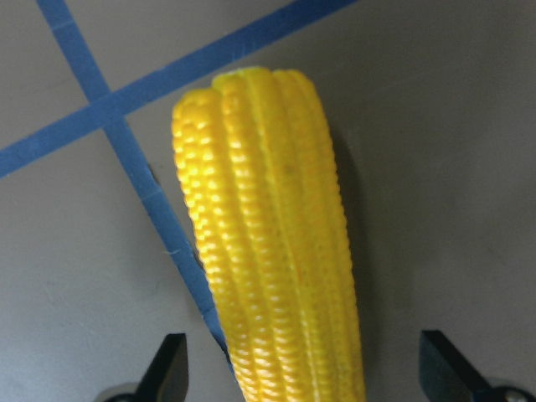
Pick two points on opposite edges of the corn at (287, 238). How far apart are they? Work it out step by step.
True span ≈ 4.8 cm
Endpoints: (199, 254), (345, 228)
Span in pixels = √((345 − 199)² + (254 − 228)²) = 148 px
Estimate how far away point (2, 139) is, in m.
0.15
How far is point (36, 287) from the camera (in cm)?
16.4
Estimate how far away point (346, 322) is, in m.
0.13
